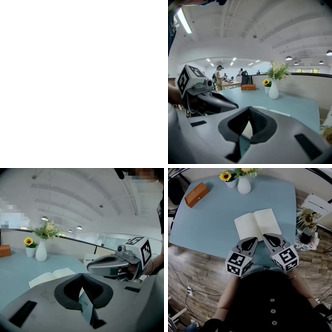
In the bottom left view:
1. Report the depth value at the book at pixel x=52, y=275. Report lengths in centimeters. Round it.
about 25 cm
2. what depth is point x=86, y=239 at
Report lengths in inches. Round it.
about 200 in
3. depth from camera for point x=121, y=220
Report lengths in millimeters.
about 2516 mm
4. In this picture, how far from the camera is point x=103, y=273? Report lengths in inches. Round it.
about 4 in
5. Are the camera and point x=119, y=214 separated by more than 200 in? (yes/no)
no
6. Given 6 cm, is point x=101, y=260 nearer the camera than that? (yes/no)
no
